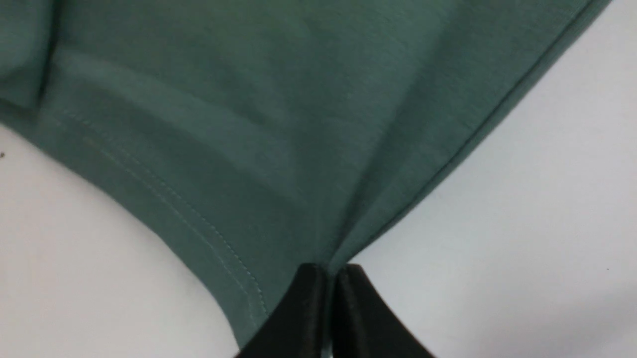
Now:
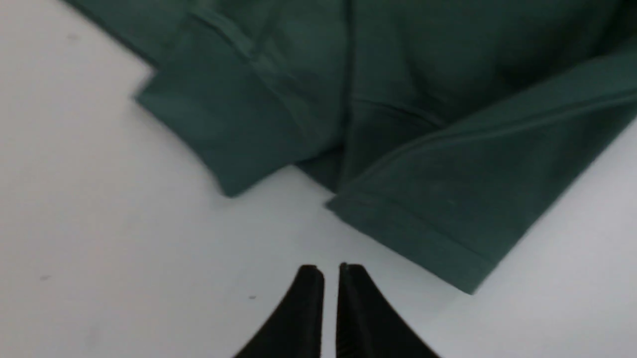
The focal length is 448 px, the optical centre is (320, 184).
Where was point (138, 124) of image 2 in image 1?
out of view
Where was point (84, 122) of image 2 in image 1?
out of view
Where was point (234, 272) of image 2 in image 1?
out of view
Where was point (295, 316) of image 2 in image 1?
on the gripper
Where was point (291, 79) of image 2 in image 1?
out of view
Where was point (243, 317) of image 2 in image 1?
out of view
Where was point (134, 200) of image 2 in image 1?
out of view
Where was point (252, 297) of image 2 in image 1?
out of view
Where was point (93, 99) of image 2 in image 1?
out of view
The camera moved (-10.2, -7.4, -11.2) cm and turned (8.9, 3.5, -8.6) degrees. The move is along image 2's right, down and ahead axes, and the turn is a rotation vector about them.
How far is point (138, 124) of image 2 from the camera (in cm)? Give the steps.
Match in image 1: out of view, so can't triangulate
Depth ~ 24.8 cm
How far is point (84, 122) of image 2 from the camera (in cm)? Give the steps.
Match in image 1: out of view, so can't triangulate
Depth ~ 25.1 cm
